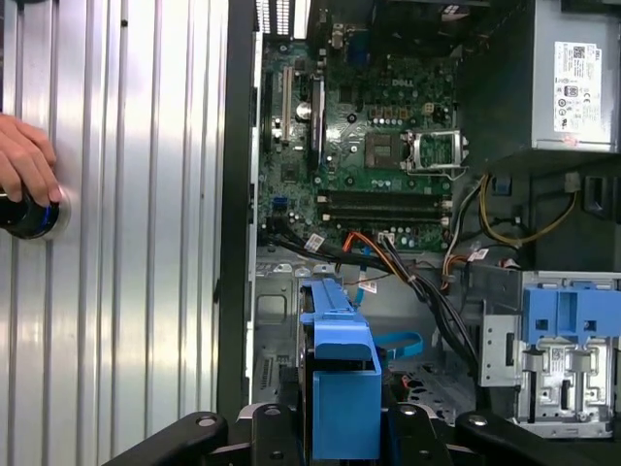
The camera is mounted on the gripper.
Query: Which is nearer in depth, the point at column 86, row 348 or the point at column 381, row 421?
Result: The point at column 381, row 421.
Query: Straight-line distance, the point at column 146, row 32 to the point at column 327, row 58? Roughly is fine.
Result: About 22cm.
Query: The point at column 146, row 32 — depth? Roughly is fine.
Result: About 46cm.
Query: Checking: how far is the point at column 20, row 283 from my camera right now? Roughly is fine.
Result: About 45cm.
